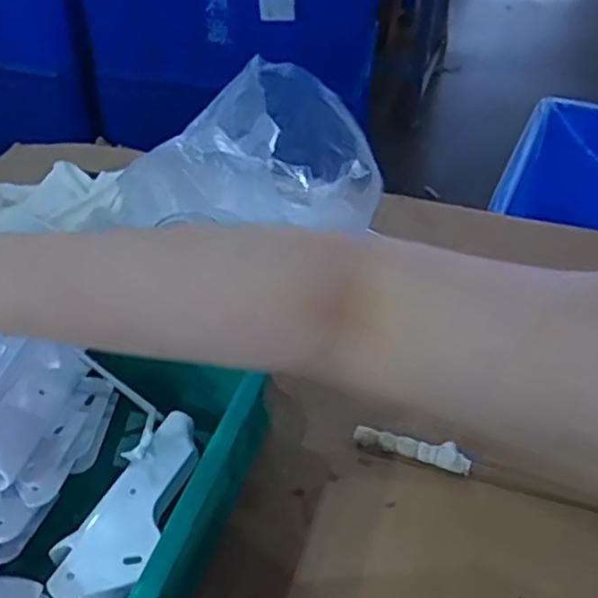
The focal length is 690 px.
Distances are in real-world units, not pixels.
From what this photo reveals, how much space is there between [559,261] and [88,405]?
0.48 m

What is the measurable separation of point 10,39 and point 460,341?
1.80 m

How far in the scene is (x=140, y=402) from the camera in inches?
19.99

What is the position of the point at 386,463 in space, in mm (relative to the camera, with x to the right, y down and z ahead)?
(63, 119, 498)

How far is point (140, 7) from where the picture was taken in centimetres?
167.3

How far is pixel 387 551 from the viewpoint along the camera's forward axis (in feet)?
1.46

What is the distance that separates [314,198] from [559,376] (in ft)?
1.36

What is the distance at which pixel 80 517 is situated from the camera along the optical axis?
1.518ft

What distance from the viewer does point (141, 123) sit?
1.96 meters

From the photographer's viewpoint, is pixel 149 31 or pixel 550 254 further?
pixel 149 31

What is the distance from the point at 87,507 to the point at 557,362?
33.3 cm

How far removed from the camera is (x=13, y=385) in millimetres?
437

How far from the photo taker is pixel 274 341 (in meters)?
0.34

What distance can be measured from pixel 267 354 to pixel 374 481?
0.19 metres

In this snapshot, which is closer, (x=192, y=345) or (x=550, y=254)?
(x=192, y=345)

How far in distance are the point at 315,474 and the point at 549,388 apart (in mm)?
237

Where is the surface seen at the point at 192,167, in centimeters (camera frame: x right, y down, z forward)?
(-8.8, -10.8, 57.5)

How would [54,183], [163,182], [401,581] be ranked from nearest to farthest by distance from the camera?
[401,581] < [163,182] < [54,183]

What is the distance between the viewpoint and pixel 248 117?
2.215 feet

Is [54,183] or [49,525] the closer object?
[49,525]

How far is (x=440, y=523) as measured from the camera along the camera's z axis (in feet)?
1.51

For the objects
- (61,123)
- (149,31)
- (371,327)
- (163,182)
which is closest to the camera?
(371,327)

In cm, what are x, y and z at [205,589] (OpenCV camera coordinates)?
(-5.8, 18.0, 41.9)
